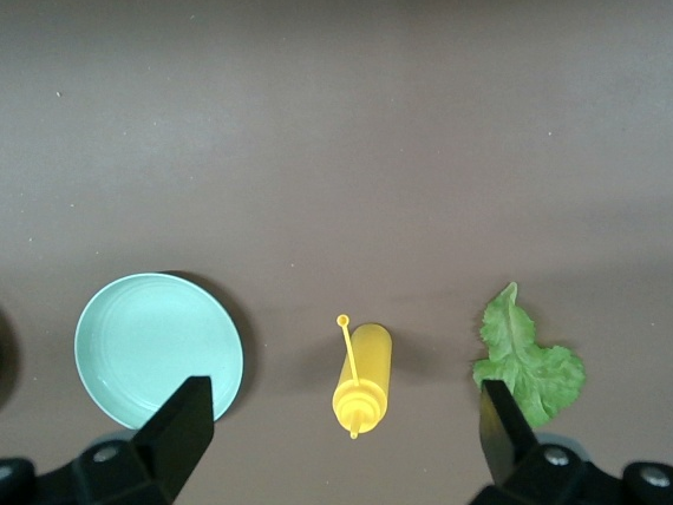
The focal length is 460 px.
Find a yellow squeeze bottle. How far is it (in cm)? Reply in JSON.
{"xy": [360, 398], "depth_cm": 38.3}
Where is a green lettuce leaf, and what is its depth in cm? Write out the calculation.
Pixel: (544, 378)
Edges: (483, 319), (560, 408)
Size in the image = sqrt((560 - 483)**2 + (408 - 319)**2) = 118 px
Actual size ~ 13.8 cm
Distance = focal length * actual size / size in the image = 460 * 13.8 / 118 = 53.8 cm
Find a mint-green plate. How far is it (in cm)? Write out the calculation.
Pixel: (154, 330)
Edges: (76, 358), (239, 339)
Size in the image = sqrt((239 - 76)**2 + (358 - 339)**2) = 164 px
Actual size ~ 19.6 cm
Distance = focal length * actual size / size in the image = 460 * 19.6 / 164 = 55.0 cm
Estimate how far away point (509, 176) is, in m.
0.494
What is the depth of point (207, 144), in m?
0.507
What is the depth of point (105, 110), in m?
0.509
